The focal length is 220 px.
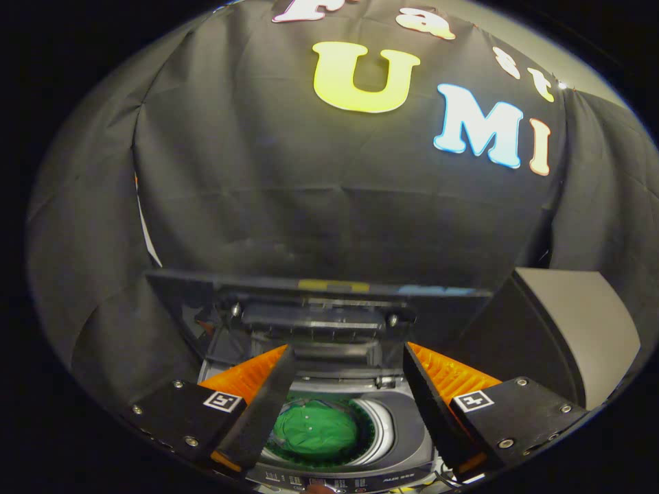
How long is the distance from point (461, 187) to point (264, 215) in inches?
25.14

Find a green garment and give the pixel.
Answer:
(316,431)

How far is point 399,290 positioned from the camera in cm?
19.0

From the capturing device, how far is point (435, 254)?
2.504ft

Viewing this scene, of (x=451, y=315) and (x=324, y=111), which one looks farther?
(x=324, y=111)

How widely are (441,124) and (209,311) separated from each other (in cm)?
77.7

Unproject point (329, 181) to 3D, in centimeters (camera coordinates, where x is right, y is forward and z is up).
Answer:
(-0.2, 61.7, 21.4)

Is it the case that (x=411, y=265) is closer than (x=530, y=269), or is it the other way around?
(x=530, y=269)

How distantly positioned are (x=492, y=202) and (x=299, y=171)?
685 millimetres

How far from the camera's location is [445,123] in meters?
0.536

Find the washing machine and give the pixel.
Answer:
(414, 440)

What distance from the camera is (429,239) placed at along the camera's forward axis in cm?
73.2

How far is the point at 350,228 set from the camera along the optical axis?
0.696m

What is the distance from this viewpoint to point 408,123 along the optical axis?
54.5 centimetres

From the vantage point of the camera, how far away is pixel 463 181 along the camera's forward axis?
2.061ft

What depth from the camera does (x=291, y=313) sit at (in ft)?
0.649

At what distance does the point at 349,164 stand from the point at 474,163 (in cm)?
42.8

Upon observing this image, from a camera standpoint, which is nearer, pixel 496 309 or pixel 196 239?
pixel 496 309

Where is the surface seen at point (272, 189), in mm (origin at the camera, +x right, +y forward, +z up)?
(-160, 595, 184)
